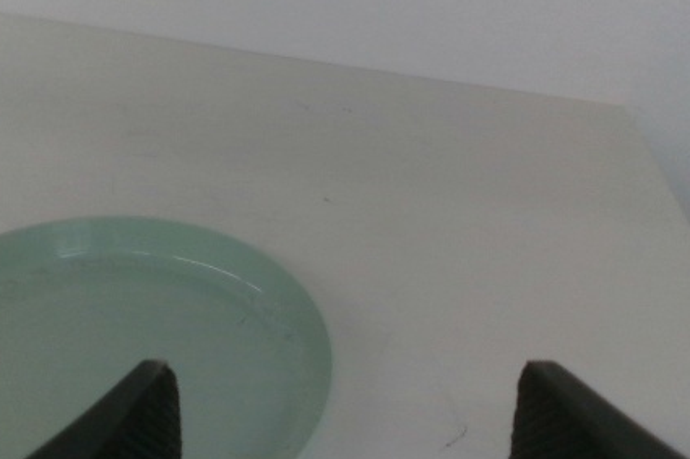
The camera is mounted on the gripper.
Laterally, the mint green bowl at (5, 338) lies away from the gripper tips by 141 mm left.
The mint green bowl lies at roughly 321 mm from the camera.
